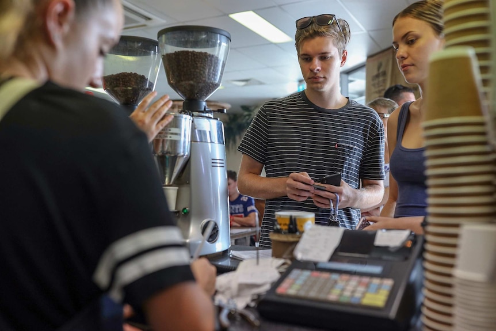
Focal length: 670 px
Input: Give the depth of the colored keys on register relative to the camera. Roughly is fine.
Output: Its depth is about 114cm.
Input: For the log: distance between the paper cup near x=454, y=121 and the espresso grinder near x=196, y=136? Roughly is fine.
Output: Best guess: 81cm.
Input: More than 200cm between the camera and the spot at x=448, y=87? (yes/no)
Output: no
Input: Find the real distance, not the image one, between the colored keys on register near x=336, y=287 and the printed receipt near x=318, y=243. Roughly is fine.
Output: Roughly 16cm in a straight line.
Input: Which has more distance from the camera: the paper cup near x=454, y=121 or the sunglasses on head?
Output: That's the sunglasses on head.
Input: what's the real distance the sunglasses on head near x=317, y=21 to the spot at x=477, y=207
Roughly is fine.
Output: The distance is about 116cm.
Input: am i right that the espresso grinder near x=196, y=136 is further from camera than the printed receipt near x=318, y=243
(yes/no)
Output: yes
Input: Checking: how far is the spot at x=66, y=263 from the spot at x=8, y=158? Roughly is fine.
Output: Best guess: 18cm.
